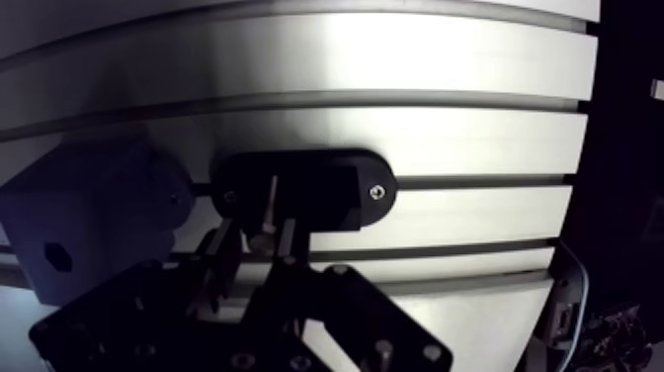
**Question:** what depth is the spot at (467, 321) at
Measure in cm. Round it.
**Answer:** 25

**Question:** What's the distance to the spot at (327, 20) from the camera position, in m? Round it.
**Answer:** 0.17

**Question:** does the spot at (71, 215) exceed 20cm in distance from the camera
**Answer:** no

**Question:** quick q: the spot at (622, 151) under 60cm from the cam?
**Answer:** no

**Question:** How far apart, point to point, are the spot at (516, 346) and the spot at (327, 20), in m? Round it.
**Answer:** 0.28

